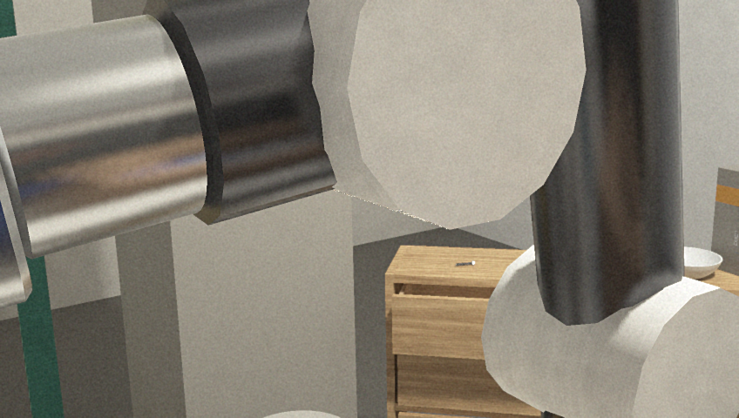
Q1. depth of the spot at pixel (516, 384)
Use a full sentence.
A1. The depth at the spot at pixel (516, 384) is 40.4 cm.

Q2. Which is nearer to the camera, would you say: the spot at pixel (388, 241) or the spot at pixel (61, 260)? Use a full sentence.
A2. In this photo, of the spot at pixel (388, 241) and the spot at pixel (61, 260), the one closer to the camera is the spot at pixel (61, 260).

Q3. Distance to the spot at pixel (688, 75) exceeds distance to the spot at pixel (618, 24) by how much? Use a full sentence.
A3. Behind the spot at pixel (618, 24), at a greater camera distance, sits the spot at pixel (688, 75), by 289.9 cm.

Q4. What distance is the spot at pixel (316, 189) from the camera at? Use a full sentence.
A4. From the viewpoint of this photo, the spot at pixel (316, 189) is 24.6 cm away.

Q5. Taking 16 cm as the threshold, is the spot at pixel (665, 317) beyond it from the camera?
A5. yes

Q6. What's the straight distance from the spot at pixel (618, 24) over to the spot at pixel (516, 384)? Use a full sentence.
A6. The spot at pixel (618, 24) and the spot at pixel (516, 384) are 18.2 cm apart.

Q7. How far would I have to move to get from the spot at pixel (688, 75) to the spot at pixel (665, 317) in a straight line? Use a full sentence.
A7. Going straight from the spot at pixel (688, 75) to the spot at pixel (665, 317) covers 313.9 cm.

